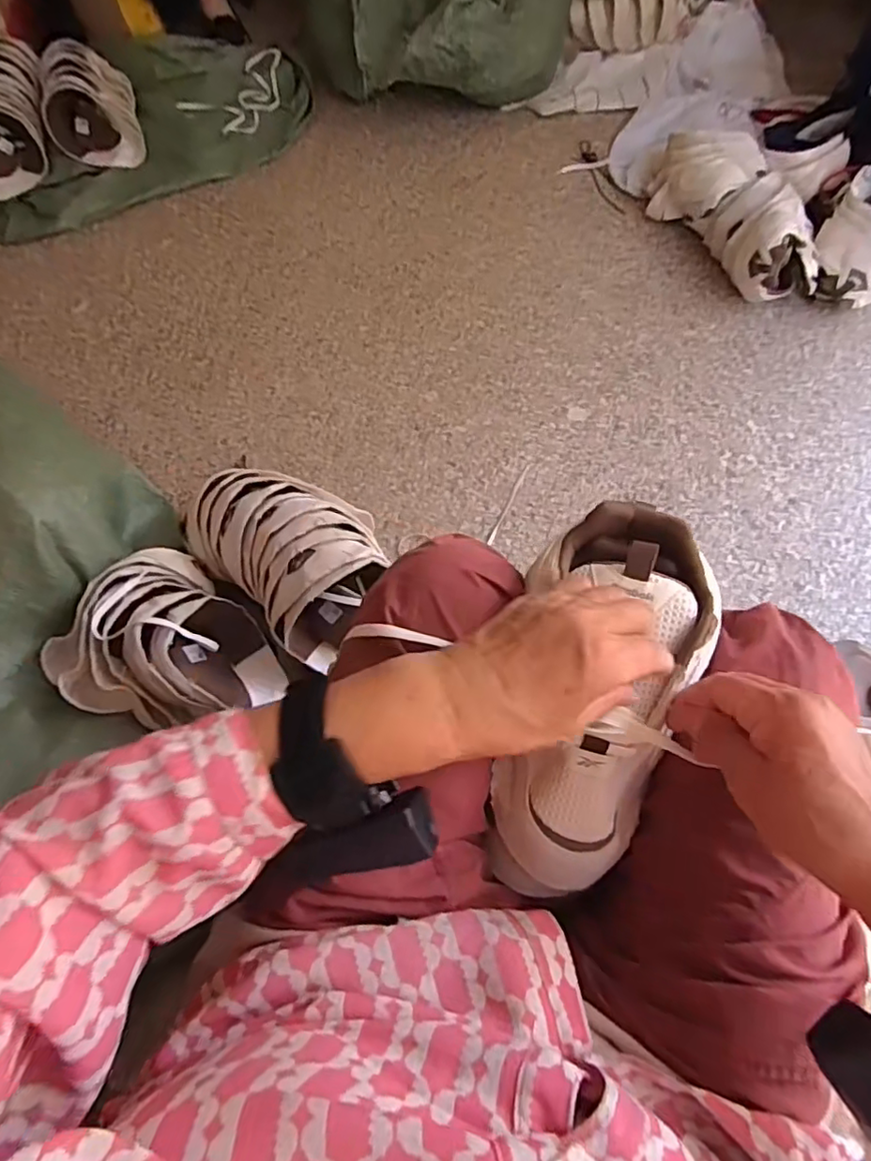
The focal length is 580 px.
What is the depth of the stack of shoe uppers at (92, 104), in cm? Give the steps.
Edges: (90, 46), (90, 167)
Real size: about 26.1 cm
Size in the image = 167 - 46 = 121 px
Distance from the camera = focal length * real size / size in the image = 580 * 26.1 / 121 = 125.1 cm
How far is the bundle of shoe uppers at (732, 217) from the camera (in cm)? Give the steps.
Edges: (665, 145), (817, 276)
Real size: about 36.1 cm
Size in the image = sqrt((817 - 665)^2 + (276 - 145)^2) = 201 px
Distance from the camera = focal length * real size / size in the image = 580 * 36.1 / 201 = 104.2 cm
